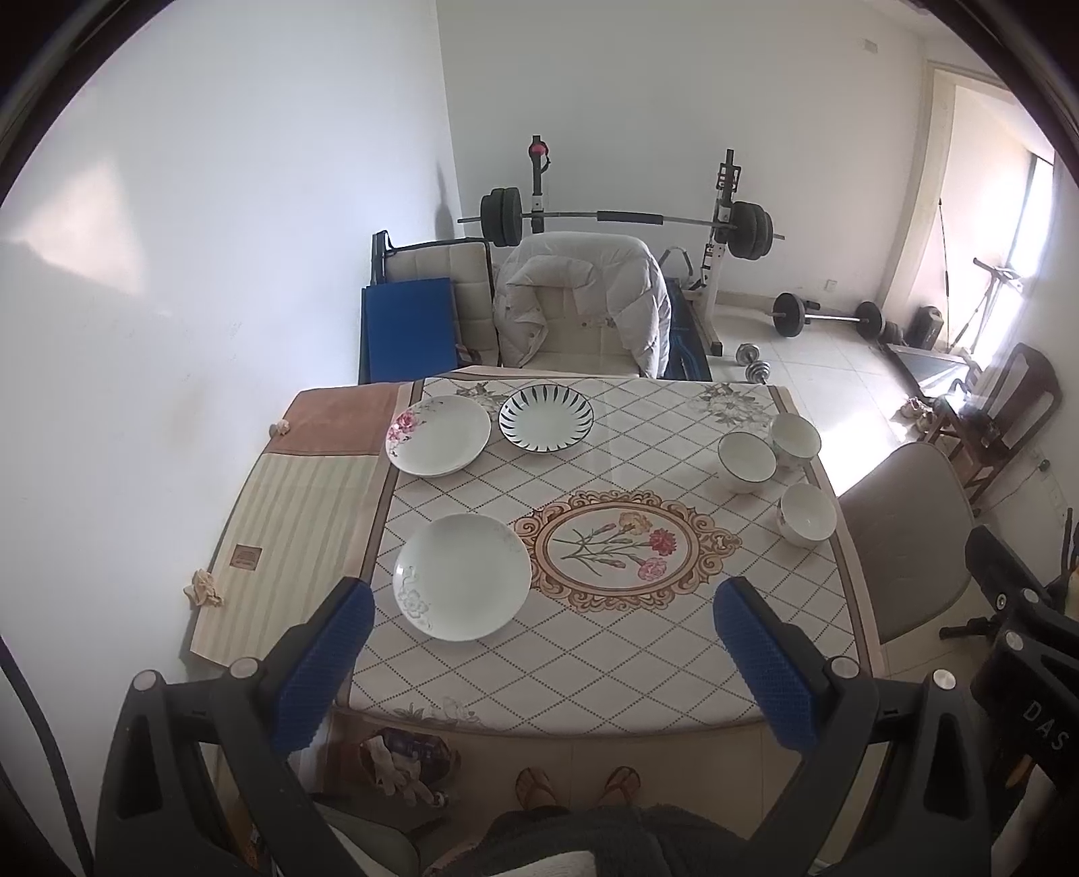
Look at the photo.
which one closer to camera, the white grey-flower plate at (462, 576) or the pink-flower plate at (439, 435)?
white grey-flower plate
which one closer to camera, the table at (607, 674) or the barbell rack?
table
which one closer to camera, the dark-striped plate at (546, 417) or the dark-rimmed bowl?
dark-rimmed bowl
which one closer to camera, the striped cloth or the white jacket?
striped cloth
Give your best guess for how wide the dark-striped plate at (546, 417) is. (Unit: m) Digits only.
0.190
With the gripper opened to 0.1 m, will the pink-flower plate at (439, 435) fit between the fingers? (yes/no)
no
